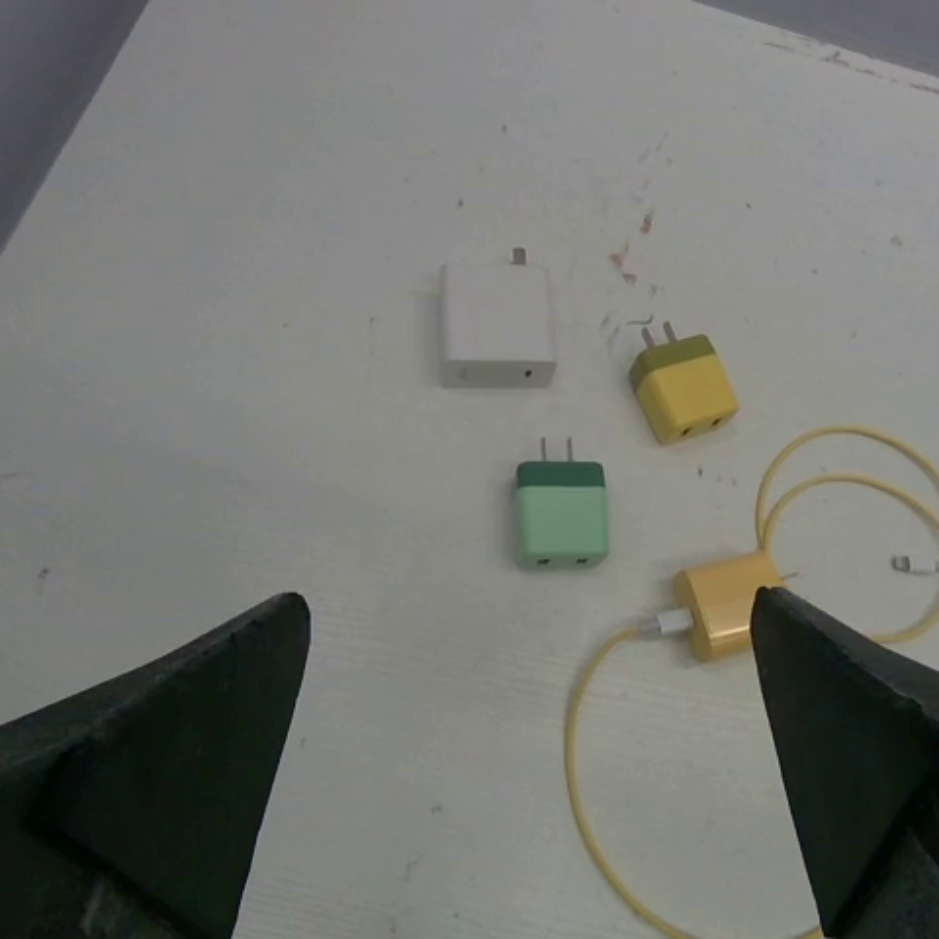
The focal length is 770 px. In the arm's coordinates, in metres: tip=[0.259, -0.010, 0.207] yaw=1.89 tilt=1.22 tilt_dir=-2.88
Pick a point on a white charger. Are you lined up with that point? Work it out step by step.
White charger: pixel (497, 343)
Spot straight below the gripper: (475, 699)
Offset right in the picture ~ 0.001 m
Offset up in the picture ~ 0.161 m
Picture right, in the arm's axes = (cos(yaw), sin(yaw)) = (cos(1.89), sin(1.89)) = (-0.314, 0.949)
Picture up, in the arm's axes = (-sin(yaw), cos(yaw)) = (-0.949, -0.314)
Move = offset right * picture right + offset up * picture up = 0.001 * (-0.314, 0.949) + 0.161 * (-0.949, -0.314) = (-0.153, -0.050) m
Target = tip + move = (0.259, -0.010) + (-0.153, -0.050) = (0.106, -0.060) m
Distance to move = sqrt((-0.153)**2 + (-0.050)**2) = 0.161 m
Lined up (within 0.02 m)? 0.161 >= 0.02, so no
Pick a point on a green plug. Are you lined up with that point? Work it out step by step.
Green plug: pixel (564, 503)
Spot straight below the gripper: (475, 699)
Offset right in the picture ~ 0.035 m
Offset up in the picture ~ 0.082 m
Picture right, in the arm's axes = (cos(yaw), sin(yaw)) = (cos(1.89), sin(1.89)) = (-0.314, 0.949)
Picture up, in the arm's axes = (-sin(yaw), cos(yaw)) = (-0.949, -0.314)
Move = offset right * picture right + offset up * picture up = 0.035 * (-0.314, 0.949) + 0.082 * (-0.949, -0.314) = (-0.089, 0.007) m
Target = tip + move = (0.259, -0.010) + (-0.089, 0.007) = (0.170, -0.003) m
Distance to move = sqrt((-0.089)**2 + 0.007**2) = 0.089 m
Lined up (within 0.02 m)? 0.089 >= 0.02, so no
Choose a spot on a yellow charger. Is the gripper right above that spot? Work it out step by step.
Yellow charger: pixel (681, 382)
Spot straight below the gripper: (475, 699)
Offset right in the picture ~ 0.093 m
Offset up in the picture ~ 0.149 m
Picture right, in the arm's axes = (cos(yaw), sin(yaw)) = (cos(1.89), sin(1.89)) = (-0.314, 0.949)
Picture up, in the arm's axes = (-sin(yaw), cos(yaw)) = (-0.949, -0.314)
Move = offset right * picture right + offset up * picture up = 0.093 * (-0.314, 0.949) + 0.149 * (-0.949, -0.314) = (-0.171, 0.041) m
Target = tip + move = (0.259, -0.010) + (-0.171, 0.041) = (0.088, 0.031) m
Distance to move = sqrt((-0.171)**2 + 0.041**2) = 0.176 m
Lined up (within 0.02 m)? 0.176 >= 0.02, so no
